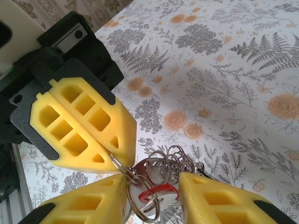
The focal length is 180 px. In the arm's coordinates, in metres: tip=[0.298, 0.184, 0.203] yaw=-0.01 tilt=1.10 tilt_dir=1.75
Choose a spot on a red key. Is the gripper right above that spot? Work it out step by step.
Red key: pixel (157, 191)
Spot straight below the gripper: (164, 189)
Gap right in the image ≈ -0.004 m
Gap up in the image ≈ -0.001 m
Image right, in the arm's axes = (cos(yaw), sin(yaw)) = (cos(-0.01), sin(-0.01)) = (1.000, -0.010)
Image up, in the arm's axes = (-sin(yaw), cos(yaw)) = (0.010, 1.000)
Move = gap right × image right + gap up × image up = -0.004 × (1.000, -0.010) + (-0.001) × (0.010, 1.000) = (-0.004, -0.001) m
Goal = tip + move = (0.298, 0.184) + (-0.004, -0.001) = (0.294, 0.183) m
Length of the move = √((-0.004)² + (-0.001)²) = 0.004 m
Lined up (within 0.02 m)? 0.004 < 0.02, so yes
